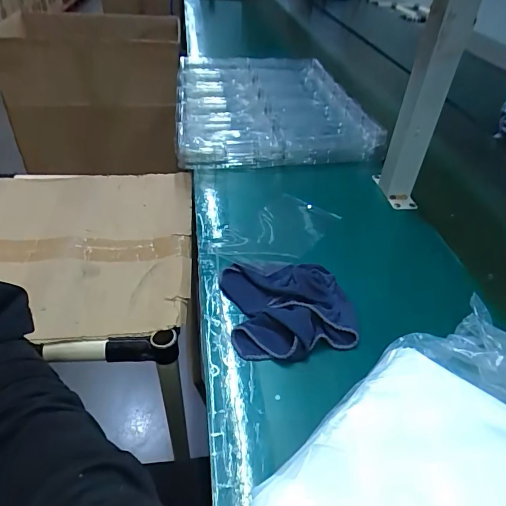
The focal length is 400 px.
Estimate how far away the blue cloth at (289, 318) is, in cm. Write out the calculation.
Edges: (231, 332), (358, 332)
Real span ≈ 14.5 cm
Span in pixels = 358 − 231 = 127 px
Depth = focal length × real span ÷ span in pixels = 400 × 14.5 ÷ 127 = 45.7 cm
